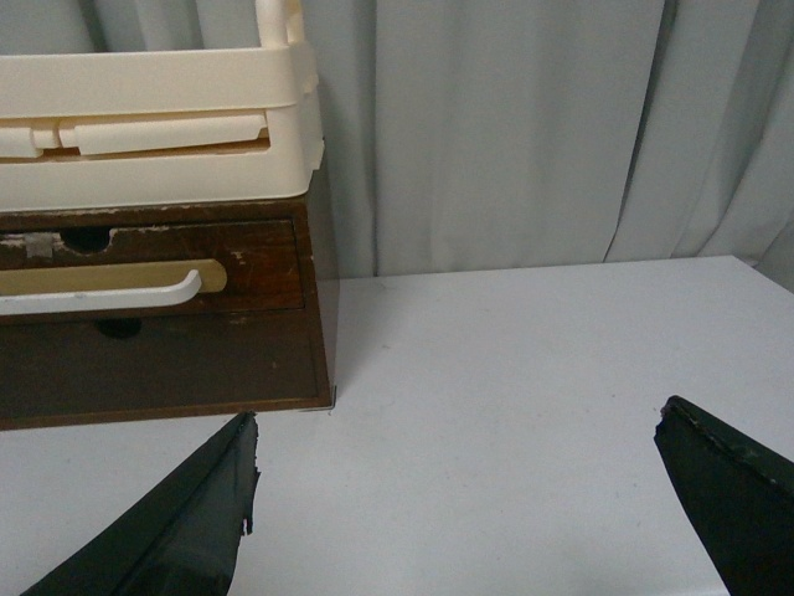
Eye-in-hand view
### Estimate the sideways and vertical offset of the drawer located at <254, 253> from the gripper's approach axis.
left: 0.123 meters; down: 0.094 meters

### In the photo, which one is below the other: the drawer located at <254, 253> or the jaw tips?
the jaw tips

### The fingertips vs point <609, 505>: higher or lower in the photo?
higher

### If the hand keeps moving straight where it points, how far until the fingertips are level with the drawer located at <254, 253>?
approx. 0.287 meters

